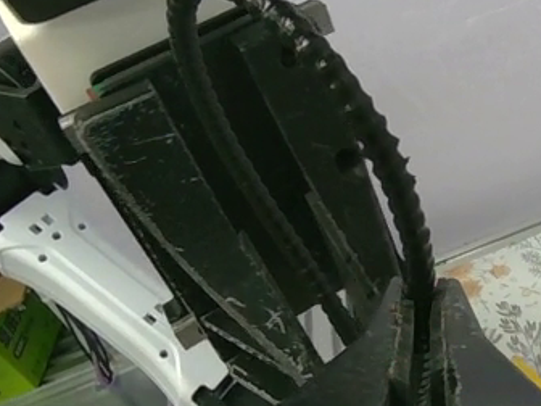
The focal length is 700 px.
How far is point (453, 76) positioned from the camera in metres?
0.712

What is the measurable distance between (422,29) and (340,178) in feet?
1.785

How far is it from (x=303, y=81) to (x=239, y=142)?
0.027 metres

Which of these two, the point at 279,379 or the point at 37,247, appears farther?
the point at 37,247

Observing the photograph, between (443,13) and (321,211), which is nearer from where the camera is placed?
(321,211)

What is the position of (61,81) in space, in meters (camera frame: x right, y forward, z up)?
(-0.053, 0.198, 0.032)

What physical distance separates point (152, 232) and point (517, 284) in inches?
21.21

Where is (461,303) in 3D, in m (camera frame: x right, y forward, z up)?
(0.035, 0.123, -0.018)

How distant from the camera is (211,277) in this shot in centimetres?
18.7

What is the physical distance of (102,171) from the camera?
0.184 m

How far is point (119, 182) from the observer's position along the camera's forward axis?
0.184 m

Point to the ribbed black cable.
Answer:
(327,63)

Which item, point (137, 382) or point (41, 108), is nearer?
point (41, 108)

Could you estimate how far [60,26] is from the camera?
0.190 meters

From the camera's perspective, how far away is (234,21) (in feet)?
0.631

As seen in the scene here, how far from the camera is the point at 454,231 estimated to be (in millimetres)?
806

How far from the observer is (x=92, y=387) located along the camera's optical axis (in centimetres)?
85.5

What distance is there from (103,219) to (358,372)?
1.649 ft
